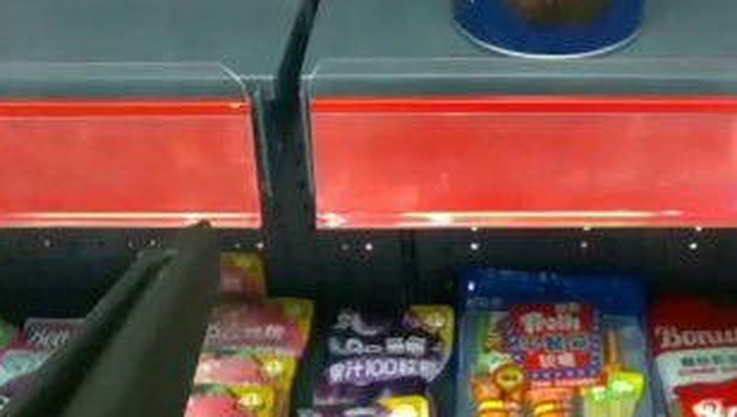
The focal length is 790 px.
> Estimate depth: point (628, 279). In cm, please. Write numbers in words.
sixty-six centimetres
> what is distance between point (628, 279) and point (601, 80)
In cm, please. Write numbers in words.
forty-three centimetres
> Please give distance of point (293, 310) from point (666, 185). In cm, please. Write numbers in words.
forty-five centimetres
